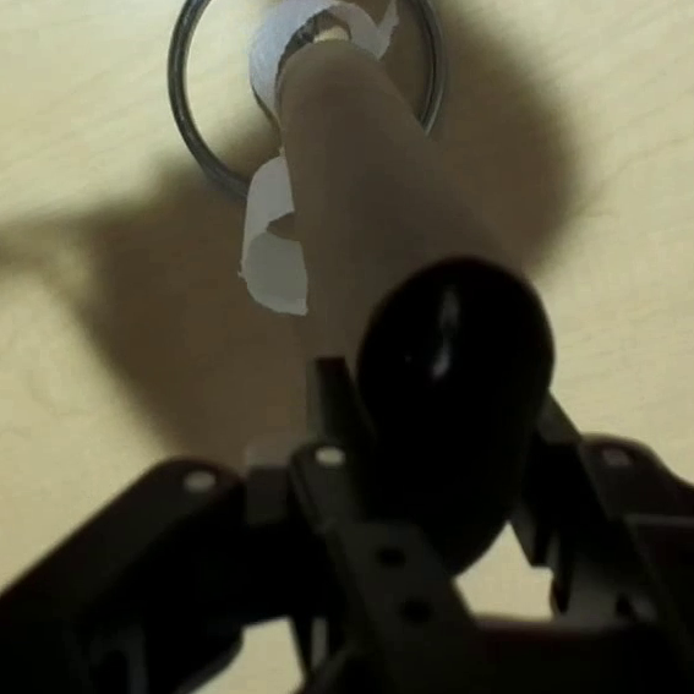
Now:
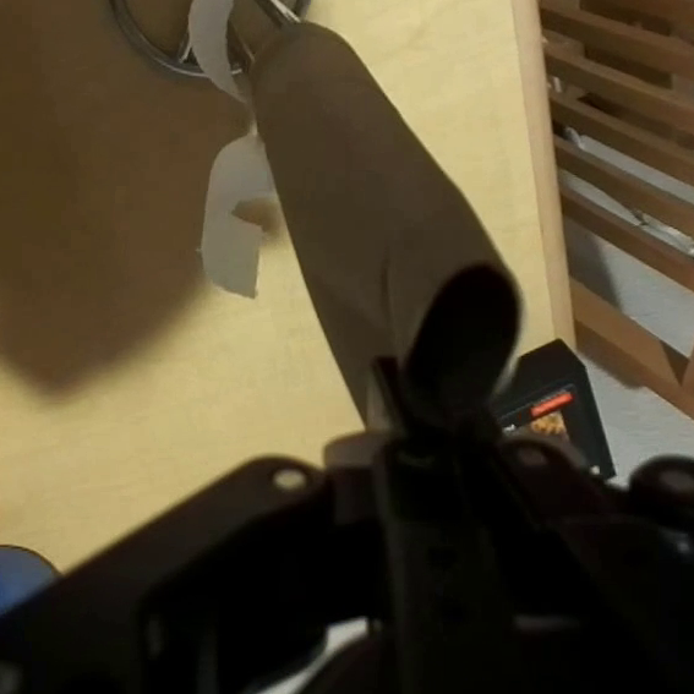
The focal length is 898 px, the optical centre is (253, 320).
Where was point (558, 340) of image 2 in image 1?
out of view
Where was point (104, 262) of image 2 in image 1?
hidden
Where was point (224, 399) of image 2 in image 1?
hidden
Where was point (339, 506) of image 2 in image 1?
on the gripper
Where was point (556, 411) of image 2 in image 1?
out of view
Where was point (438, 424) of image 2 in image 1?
on the gripper
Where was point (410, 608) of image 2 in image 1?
on the gripper
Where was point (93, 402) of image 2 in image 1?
hidden
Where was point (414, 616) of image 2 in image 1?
on the gripper
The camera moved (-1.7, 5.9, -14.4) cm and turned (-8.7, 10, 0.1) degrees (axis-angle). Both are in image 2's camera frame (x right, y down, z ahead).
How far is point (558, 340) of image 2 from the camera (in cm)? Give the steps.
Match in image 1: out of view, so can't triangulate
Depth ≈ 80.9 cm
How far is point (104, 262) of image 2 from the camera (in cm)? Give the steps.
Match in image 1: hidden, so can't triangulate
Depth ≈ 67.1 cm
